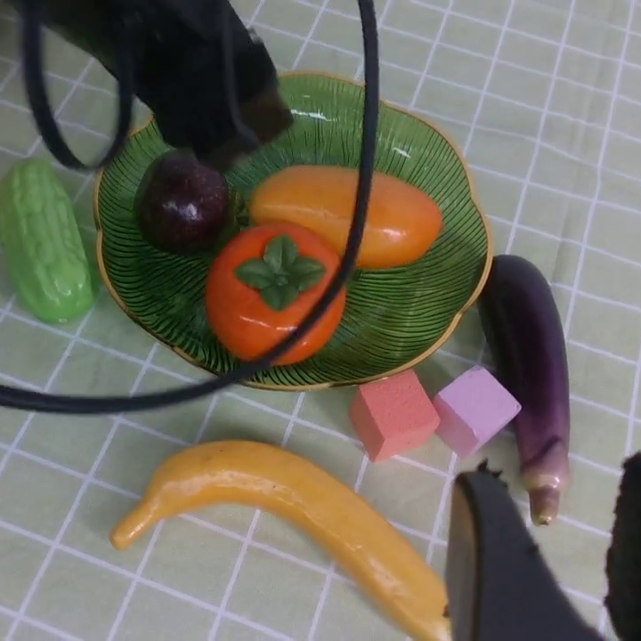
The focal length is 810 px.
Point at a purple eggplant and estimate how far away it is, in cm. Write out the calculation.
Pixel: (525, 356)
Opposite edges: (507, 255), (558, 500)
Size in the image = sqrt((558 - 507)**2 + (500 - 255)**2) = 250 px
Real size ~ 15.5 cm
Distance = focal length * real size / size in the image = 810 * 15.5 / 250 = 50.2 cm
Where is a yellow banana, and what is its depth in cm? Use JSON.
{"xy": [298, 507], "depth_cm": 42.7}
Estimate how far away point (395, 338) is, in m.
0.505
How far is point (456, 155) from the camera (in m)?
0.543
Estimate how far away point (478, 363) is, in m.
0.507
